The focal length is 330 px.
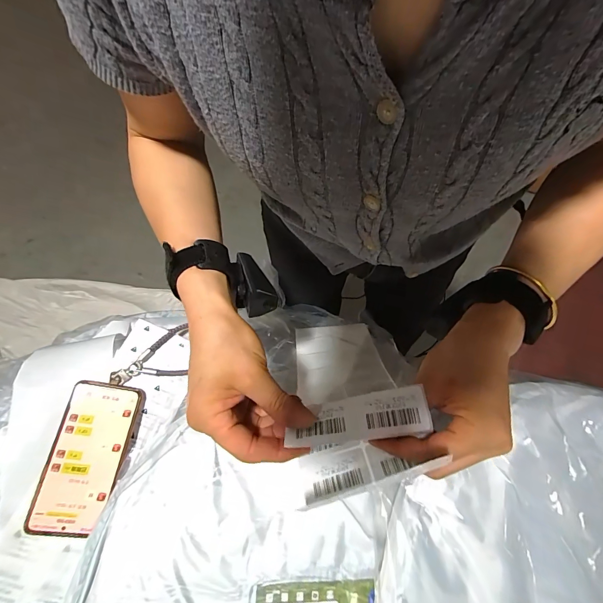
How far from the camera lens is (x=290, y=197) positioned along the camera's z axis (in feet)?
0.781

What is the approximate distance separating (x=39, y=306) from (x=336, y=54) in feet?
5.111

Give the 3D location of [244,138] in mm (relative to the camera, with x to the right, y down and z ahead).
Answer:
(-35, -101, 203)

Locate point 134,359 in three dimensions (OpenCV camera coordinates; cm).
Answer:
(-21.8, 7.6, 42.9)

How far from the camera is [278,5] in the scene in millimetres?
149

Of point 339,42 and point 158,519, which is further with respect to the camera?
point 158,519

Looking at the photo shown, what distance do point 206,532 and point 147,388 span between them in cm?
18.3

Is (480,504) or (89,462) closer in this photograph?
(480,504)

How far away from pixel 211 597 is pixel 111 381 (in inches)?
10.30

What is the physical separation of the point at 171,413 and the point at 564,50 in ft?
1.535

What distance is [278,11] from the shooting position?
151 millimetres

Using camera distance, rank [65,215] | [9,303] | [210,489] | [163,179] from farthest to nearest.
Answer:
[65,215] → [9,303] → [210,489] → [163,179]

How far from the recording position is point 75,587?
1.077ft

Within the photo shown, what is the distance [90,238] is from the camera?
1.641 m

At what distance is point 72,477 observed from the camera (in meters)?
0.375

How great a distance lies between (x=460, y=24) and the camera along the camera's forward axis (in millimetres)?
138

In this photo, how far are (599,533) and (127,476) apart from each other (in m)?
0.505

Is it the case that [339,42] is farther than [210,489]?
No

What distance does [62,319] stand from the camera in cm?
126.3

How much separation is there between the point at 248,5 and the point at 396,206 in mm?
134

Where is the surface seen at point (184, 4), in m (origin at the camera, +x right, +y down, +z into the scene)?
(-0.055, -0.141, 0.156)

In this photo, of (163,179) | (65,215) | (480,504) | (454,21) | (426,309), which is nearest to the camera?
(454,21)

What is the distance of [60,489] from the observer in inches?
14.49
